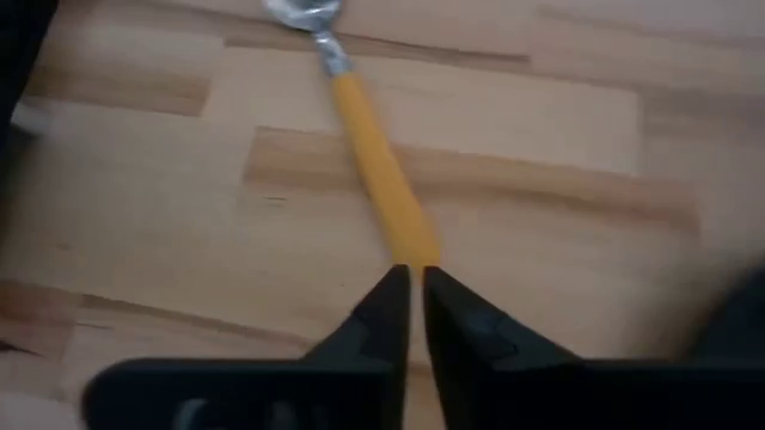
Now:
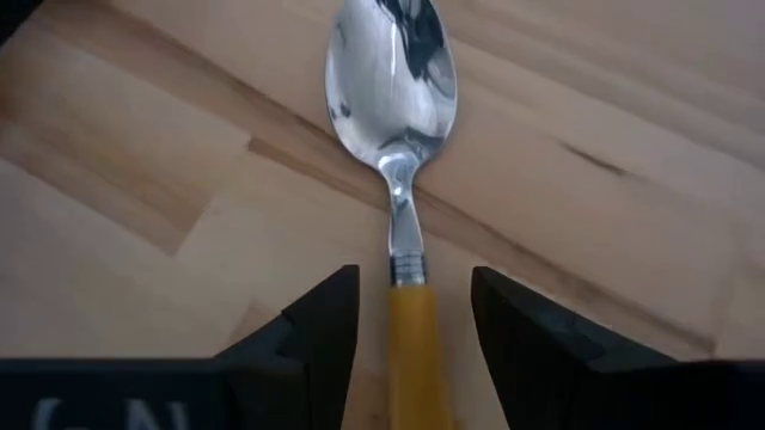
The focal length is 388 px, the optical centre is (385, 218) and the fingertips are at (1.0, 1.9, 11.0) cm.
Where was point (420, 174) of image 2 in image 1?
[336, 24]
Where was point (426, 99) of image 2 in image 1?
out of view
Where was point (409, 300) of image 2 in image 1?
[346, 82]
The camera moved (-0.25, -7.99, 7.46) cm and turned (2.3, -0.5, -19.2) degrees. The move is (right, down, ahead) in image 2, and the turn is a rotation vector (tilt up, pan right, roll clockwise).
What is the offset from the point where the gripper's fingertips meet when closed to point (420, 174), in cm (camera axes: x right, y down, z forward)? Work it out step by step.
Same point in image 1: (336, 24)
Lens distortion: small
Corrected for the turn = (336, 24) rotated by (-2.3, 0.5, 19.2) degrees = (403, 38)
Disparity in y = 38 − 174 = -136 px
Pixels from centre = 38 − 218 = -180 px
Depth = (focal length × move down − pixels from centre × move ahead) ÷ disparity = (388 × (-7.99) − (-180) × 7.46) ÷ (-136) = (-3100.12 − (-1342.8)) ÷ (-136) = -1757.32 ÷ (-136) = 12.9 cm
Right of the camera = (x − centre x) × depth ÷ focal length = (420 − 385) × 12.9 ÷ 388 = 1.2 cm
Down from the camera = (y − centre y) × depth ÷ focal length = (174 − 218) × 12.9 ÷ 388 = -1.5 cm
Offset = (right, down, depth) − fingertips = (1.2, -1.5, 12.9) − (1.0, 1.9, 11.0) = (0.2, -3.4, 1.9) cm
If I closed now, would that point be between the fingertips? no
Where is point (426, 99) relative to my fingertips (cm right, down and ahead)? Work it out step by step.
Same point in image 1: out of view, so can't triangulate
Depth by eye ≈ 12.4 cm
Right of the camera = (x − centre x) × depth ÷ focal length = (426 − 385) × 12.4 ÷ 388 = 1.3 cm
Down from the camera = (y − centre y) × depth ÷ focal length = (99 − 218) × 12.4 ÷ 388 = -3.8 cm
Offset = (right, down, depth) − fingertips = (1.3, -3.8, 12.4) − (1.0, 1.9, 11.0) = (0.3, -5.7, 1.4) cm
If I closed now, would that point be between the fingertips? no
